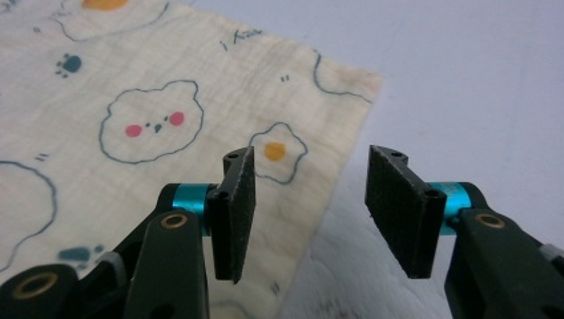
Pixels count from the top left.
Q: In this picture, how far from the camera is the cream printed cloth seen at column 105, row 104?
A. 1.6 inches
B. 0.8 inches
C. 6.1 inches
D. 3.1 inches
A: C. 6.1 inches
